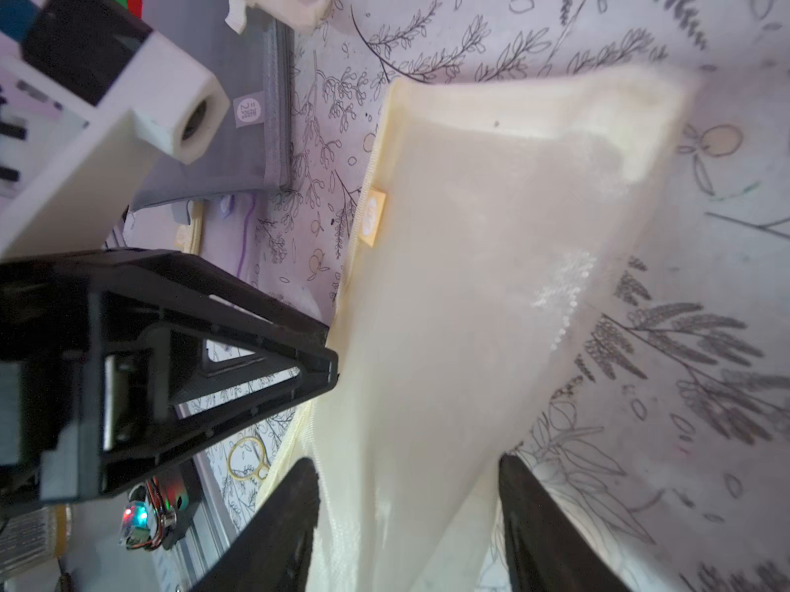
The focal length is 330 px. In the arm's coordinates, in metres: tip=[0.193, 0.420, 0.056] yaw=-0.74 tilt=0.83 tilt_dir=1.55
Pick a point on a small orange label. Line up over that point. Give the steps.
Small orange label: pixel (376, 198)
Going straight down, the gripper lands at: (468, 443)
Gap right in the image ≈ -0.043 m
Gap up in the image ≈ 0.098 m
Image right, in the arm's axes = (cos(yaw), sin(yaw)) = (cos(-0.74), sin(-0.74)) = (0.738, -0.674)
Image up, in the arm's axes = (-sin(yaw), cos(yaw)) = (0.674, 0.738)
Move = gap right × image right + gap up × image up = -0.043 × (0.738, -0.674) + 0.098 × (0.674, 0.738) = (0.034, 0.101) m
Goal = tip + move = (0.193, 0.420) + (0.034, 0.101) = (0.227, 0.521) m
Length of the move = √(0.034² + 0.101²) = 0.107 m
Already lined up (within 0.02 m)? 0.107 ≥ 0.02, so no
